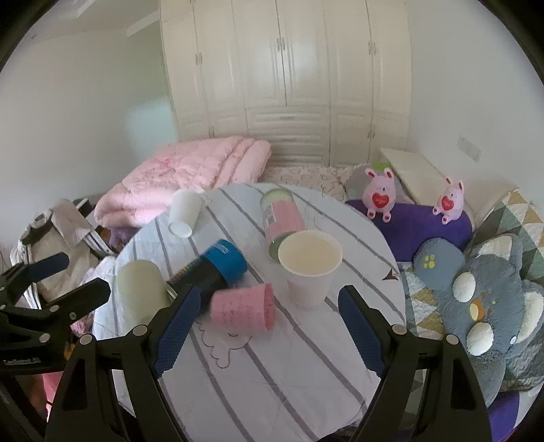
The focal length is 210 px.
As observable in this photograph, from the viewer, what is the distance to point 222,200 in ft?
1.630

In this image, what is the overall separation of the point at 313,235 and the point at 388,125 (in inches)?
75.50

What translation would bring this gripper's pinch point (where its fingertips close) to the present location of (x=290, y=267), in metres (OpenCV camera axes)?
(0.023, 0.000, 0.091)

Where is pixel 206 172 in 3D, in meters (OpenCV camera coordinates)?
(-0.334, -0.331, 1.075)

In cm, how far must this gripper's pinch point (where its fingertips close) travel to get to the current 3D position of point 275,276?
19.0

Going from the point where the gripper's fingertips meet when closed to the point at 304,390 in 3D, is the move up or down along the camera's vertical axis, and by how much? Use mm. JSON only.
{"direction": "down", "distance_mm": 139}

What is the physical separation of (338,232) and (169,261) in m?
0.320

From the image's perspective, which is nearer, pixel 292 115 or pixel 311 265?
pixel 311 265

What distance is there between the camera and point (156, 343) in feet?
0.209

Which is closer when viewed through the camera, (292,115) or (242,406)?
(242,406)

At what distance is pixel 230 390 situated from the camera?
189 mm

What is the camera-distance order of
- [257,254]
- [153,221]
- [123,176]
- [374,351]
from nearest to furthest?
[374,351] < [257,254] < [153,221] < [123,176]

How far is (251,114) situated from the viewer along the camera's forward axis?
1.751 m

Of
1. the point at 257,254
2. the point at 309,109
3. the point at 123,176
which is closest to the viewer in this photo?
the point at 257,254

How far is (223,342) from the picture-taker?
0.240 meters

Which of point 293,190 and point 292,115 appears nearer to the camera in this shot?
point 293,190

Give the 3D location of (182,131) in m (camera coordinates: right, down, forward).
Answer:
(-0.931, -1.108, 1.959)

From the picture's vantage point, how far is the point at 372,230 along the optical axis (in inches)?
14.69

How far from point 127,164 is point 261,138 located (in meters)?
1.798

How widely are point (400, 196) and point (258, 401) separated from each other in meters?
1.091

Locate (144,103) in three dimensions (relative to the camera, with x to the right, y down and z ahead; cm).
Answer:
(-171.4, -179.8, 213.1)

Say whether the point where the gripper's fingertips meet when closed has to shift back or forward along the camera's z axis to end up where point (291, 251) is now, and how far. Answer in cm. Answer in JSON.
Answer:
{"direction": "forward", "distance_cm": 10.9}

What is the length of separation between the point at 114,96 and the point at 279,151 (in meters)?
2.211

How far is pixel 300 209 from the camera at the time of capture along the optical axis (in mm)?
439

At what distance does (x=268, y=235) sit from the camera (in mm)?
323

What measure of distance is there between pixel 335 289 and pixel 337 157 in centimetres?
186.9

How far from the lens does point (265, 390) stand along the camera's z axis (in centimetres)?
18.8
